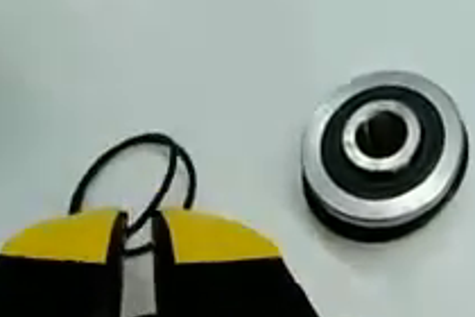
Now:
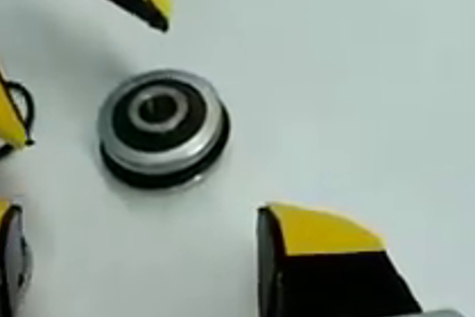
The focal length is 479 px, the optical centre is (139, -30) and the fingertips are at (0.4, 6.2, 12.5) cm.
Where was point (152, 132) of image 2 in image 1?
[375, 170]
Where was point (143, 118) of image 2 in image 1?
[364, 153]
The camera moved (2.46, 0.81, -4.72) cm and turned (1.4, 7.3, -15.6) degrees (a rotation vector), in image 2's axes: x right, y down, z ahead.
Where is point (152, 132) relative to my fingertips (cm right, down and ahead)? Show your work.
Same point in image 1: (375, 170)
Lens distortion: too large to triangulate
Estimated depth ≈ 14.4 cm
Right of the camera ≈ 0.4 cm
Down from the camera ≈ 5.1 cm
From the fingertips = (right, down, depth) − fingertips = (0.4, 5.1, 14.4) − (0.4, 6.2, 12.5) = (0.0, -1.1, 1.9) cm
If I closed now, would that point be between the fingertips? no
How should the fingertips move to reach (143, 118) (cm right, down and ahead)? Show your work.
Same point in image 1: (364, 153)
Lens distortion: too large to triangulate
Estimated depth ≈ 15.0 cm
Right of the camera ≈ 0.1 cm
Down from the camera ≈ 4.8 cm
From the fingertips = (right, down, depth) − fingertips = (0.1, 4.8, 15.0) − (0.4, 6.2, 12.5) = (-0.3, -1.4, 2.5) cm
If I closed now, would that point be between the fingertips? no
